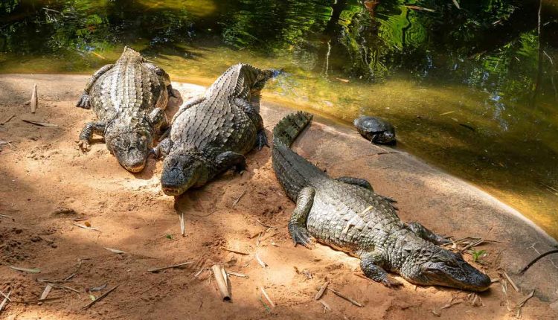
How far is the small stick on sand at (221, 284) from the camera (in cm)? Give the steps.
Edge pixels: (216, 264), (227, 300)
Actual size ≈ 30.7 cm
Size in pixels = √((227 - 216)² + (300 - 264)²) = 38 px
Focal length ≈ 470 px
Distance = focal length · actual size / size in pixels = 470 · 30.7 / 38 = 379.7 cm
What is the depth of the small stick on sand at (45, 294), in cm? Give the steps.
Edge pixels: (50, 284), (40, 303)
Actual size ≈ 16.2 cm
Size in pixels = √((50 - 40)² + (303 - 284)²) = 21 px
Distance = focal length · actual size / size in pixels = 470 · 16.2 / 21 = 362.6 cm
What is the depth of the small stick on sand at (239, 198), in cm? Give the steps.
Edge pixels: (245, 189), (231, 207)
Actual size ≈ 24.0 cm
Size in pixels = √((245 - 231)² + (207 - 189)²) = 23 px
Distance = focal length · actual size / size in pixels = 470 · 24.0 / 23 = 490.4 cm
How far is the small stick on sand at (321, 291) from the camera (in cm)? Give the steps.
Edge pixels: (328, 280), (315, 300)
Actual size ≈ 19.1 cm
Size in pixels = √((328 - 315)² + (300 - 280)²) = 24 px
Distance = focal length · actual size / size in pixels = 470 · 19.1 / 24 = 374.0 cm
